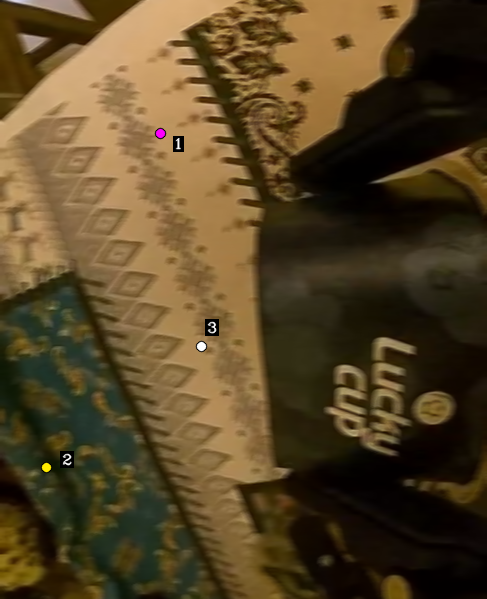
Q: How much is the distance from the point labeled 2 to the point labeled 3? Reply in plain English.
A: Measured point to point, the point labeled 2 and the point labeled 3 are 124 mm apart.
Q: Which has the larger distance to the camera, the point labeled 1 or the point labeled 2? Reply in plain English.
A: Of the pair the point labeled 1 and the point labeled 2, the one farther out is the point labeled 2.
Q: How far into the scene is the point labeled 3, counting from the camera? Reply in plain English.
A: Looking through the camera, the point labeled 3 is about 244 mm away.
